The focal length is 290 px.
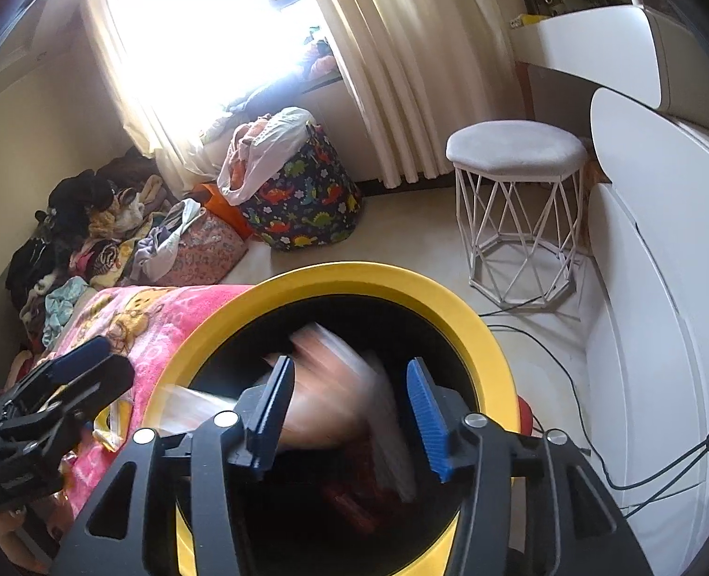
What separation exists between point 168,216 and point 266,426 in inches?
69.08

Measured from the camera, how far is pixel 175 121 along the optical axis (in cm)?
126.6

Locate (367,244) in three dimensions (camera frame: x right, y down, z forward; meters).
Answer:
(0.055, -0.184, 1.207)

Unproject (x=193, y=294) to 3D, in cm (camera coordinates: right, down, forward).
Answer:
(-23.8, 0.8, 37.8)

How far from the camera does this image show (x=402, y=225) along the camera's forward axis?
120.6 centimetres

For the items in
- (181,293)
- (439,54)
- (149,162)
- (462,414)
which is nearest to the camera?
(462,414)

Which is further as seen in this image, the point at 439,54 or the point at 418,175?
the point at 418,175

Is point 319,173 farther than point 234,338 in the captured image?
Yes

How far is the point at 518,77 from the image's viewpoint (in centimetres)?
74.5

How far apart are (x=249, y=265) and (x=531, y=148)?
1.362m

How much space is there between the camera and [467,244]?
949 millimetres

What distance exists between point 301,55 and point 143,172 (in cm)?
127.1

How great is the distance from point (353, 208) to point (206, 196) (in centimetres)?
89.2

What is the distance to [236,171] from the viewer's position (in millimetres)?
1074

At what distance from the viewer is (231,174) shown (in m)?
1.097

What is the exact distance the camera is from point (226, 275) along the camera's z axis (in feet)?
4.812

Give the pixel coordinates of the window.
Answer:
[212, 47]

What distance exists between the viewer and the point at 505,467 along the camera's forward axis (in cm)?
5.4
